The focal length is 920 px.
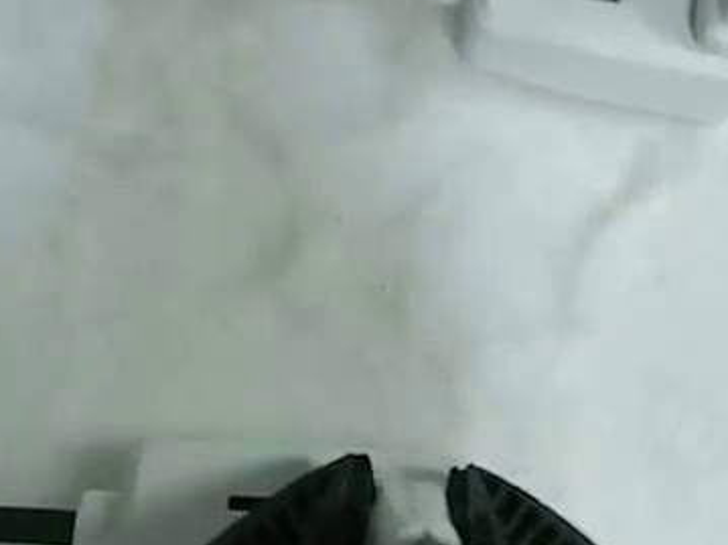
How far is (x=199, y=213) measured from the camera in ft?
0.502

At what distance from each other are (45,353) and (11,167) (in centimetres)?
3.0

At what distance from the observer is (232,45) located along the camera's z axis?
15.4 cm

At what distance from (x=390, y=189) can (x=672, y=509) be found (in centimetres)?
7.1

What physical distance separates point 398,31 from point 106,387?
0.246 feet

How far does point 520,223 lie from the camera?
0.499 feet

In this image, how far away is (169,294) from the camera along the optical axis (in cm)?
15.2

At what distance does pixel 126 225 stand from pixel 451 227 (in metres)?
0.053

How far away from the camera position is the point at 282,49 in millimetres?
154

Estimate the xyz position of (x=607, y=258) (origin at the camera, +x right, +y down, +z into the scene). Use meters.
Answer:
(0.041, -0.002, 0.152)

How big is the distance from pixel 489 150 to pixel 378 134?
0.73 inches

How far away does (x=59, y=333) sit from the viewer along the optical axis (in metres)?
0.152

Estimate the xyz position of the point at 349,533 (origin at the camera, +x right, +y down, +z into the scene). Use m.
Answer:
(-0.002, 0.035, 0.122)

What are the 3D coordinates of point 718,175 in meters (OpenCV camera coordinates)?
(0.059, -0.016, 0.152)

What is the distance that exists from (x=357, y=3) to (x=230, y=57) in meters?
0.023

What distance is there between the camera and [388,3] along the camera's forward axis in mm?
155

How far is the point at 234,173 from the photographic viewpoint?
15.3cm

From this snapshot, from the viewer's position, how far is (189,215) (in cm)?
15.3
